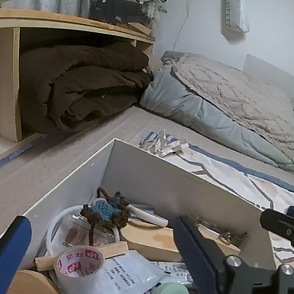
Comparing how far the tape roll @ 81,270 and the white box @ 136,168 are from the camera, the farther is the white box.
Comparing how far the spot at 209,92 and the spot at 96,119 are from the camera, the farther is the spot at 209,92.
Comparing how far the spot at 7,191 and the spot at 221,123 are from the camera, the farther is the spot at 221,123.
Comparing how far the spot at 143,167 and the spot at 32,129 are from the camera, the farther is the spot at 32,129.
